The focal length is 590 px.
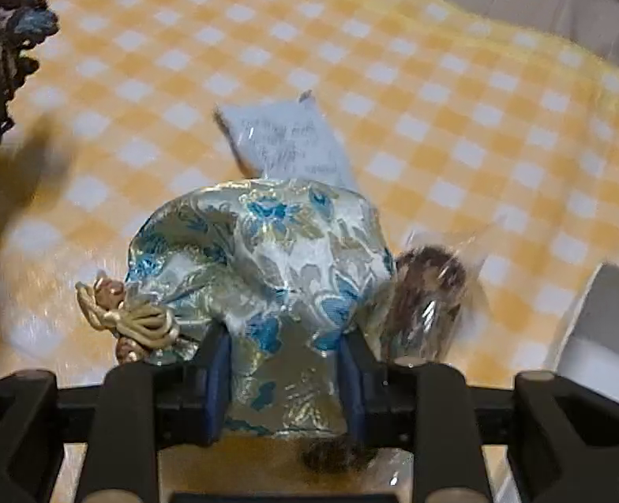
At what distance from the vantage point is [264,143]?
0.321 metres

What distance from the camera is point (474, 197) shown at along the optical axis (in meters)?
0.328

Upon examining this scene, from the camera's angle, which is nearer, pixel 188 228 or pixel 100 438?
pixel 100 438

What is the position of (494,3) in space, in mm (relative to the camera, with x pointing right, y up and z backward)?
(168, 218, -474)

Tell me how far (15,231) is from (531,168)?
0.975 feet

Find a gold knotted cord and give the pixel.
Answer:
(127,319)

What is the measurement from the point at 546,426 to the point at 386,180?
26.6 cm

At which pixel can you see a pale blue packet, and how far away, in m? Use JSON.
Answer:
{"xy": [289, 137], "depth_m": 0.331}

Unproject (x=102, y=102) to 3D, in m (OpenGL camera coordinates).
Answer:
(-0.127, 0.090, -0.337)

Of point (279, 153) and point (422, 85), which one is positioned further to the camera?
point (422, 85)

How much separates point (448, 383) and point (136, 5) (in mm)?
402

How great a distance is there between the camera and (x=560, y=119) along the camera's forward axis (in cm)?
36.9

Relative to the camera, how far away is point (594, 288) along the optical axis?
244 millimetres

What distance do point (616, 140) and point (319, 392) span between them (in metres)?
0.331

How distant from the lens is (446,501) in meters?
0.059

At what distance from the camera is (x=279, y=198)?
144mm

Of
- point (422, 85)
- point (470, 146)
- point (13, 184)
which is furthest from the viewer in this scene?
point (422, 85)

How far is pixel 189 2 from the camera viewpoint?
1.357ft

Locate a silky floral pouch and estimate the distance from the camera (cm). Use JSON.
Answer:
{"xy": [269, 260], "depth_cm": 13.3}

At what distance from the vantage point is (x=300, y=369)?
13.3 cm
